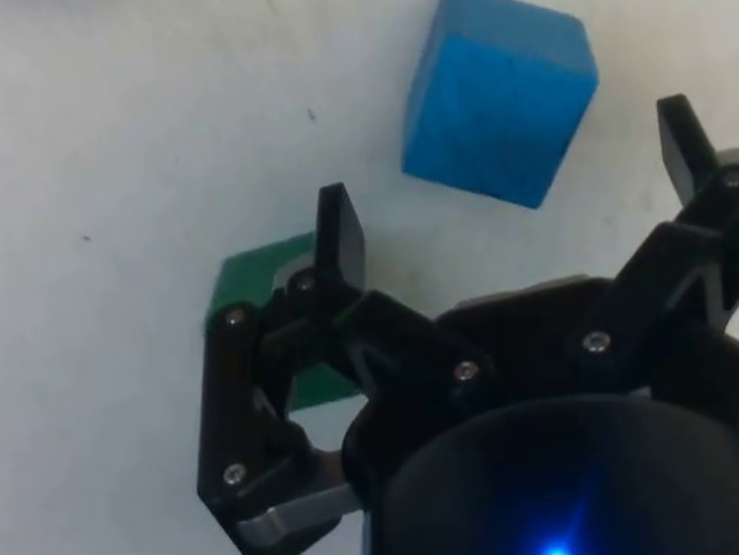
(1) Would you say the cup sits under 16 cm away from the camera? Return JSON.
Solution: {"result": null}
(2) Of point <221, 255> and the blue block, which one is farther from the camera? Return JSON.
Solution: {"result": "point <221, 255>"}
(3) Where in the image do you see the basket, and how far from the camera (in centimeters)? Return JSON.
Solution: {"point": null, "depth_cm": null}
